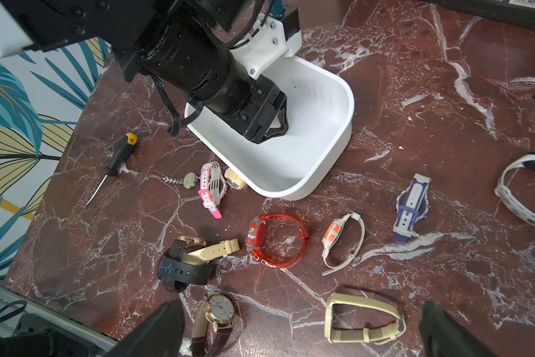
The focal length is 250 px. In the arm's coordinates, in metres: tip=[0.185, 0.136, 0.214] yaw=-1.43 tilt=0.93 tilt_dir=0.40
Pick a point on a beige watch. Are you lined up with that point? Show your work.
Beige watch: pixel (379, 335)
Spot straight below the gripper: (355, 300)
Error right in the image: about 0.018 m
Error up in the image: about -0.030 m
Image right, in the arm's axes = (cos(yaw), sin(yaw)) = (cos(-1.43), sin(-1.43)) = (0.140, -0.990)
Image up, in the arm's axes = (-sin(yaw), cos(yaw)) = (0.990, 0.140)
Move = error right * image right + error up * image up = 0.018 * (0.140, -0.990) + (-0.030) * (0.990, 0.140) = (-0.027, -0.022) m
New position = tip + move = (0.185, 0.136) + (-0.027, -0.022) = (0.158, 0.114) m
Distance to move = sqrt((-0.027)^2 + (-0.022)^2) = 0.035 m
Lined up (within 0.02 m)? 0.035 >= 0.02, so no
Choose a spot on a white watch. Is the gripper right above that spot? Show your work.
White watch: pixel (533, 161)
Spot straight below the gripper: (355, 300)
Error right in the image: about 0.187 m
Error up in the image: about 0.120 m
Image right, in the arm's axes = (cos(yaw), sin(yaw)) = (cos(-1.43), sin(-1.43)) = (0.140, -0.990)
Image up, in the arm's axes = (-sin(yaw), cos(yaw)) = (0.990, 0.140)
Move = error right * image right + error up * image up = 0.187 * (0.140, -0.990) + 0.120 * (0.990, 0.140) = (0.145, -0.168) m
New position = tip + move = (0.185, 0.136) + (0.145, -0.168) = (0.330, -0.032) m
Distance to move = sqrt(0.145^2 + (-0.168)^2) = 0.222 m
Lined up (within 0.02 m)? 0.222 >= 0.02, so no
